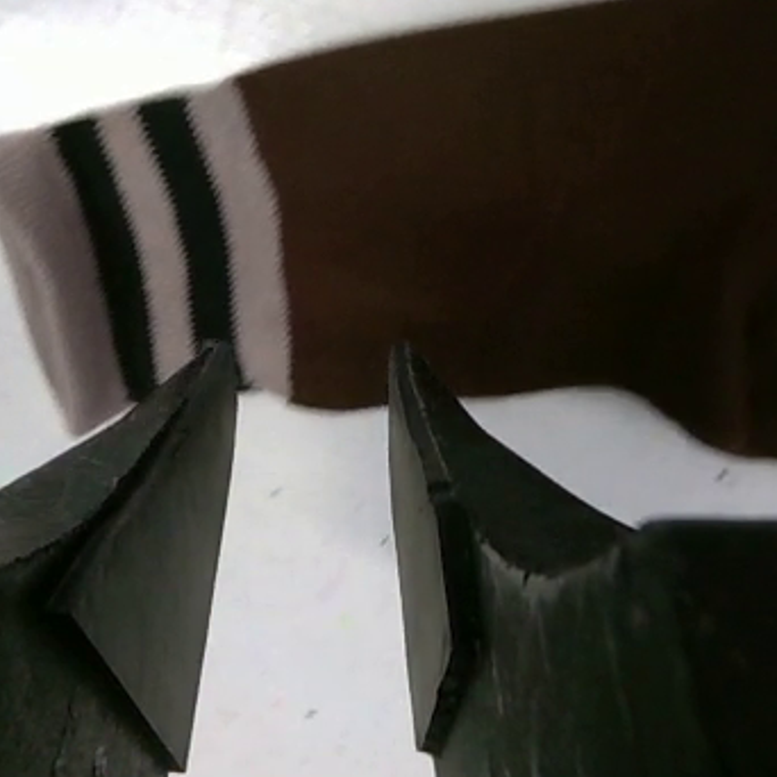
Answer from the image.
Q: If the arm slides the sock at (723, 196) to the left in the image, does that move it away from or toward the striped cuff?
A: toward
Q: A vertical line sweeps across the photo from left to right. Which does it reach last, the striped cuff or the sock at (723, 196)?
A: the sock
